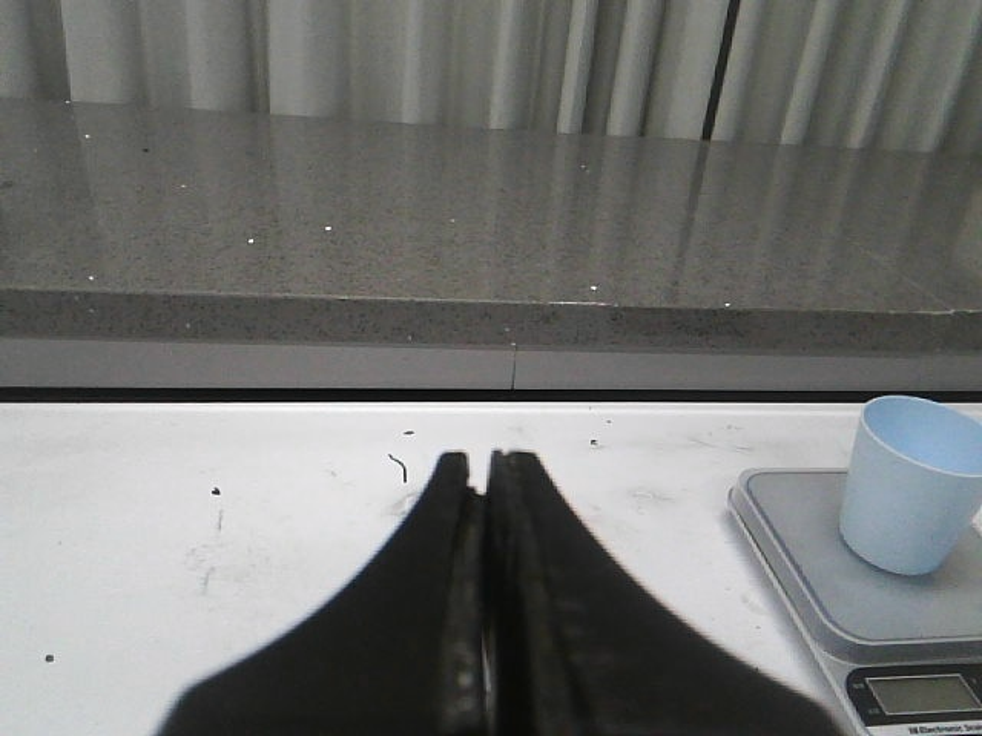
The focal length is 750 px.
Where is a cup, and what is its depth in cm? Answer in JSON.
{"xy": [909, 485], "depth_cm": 40.1}
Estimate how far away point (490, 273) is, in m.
0.637
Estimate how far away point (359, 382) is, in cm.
61.5
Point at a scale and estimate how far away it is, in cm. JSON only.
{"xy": [860, 591], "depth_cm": 42.4}
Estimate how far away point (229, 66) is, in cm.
106.8
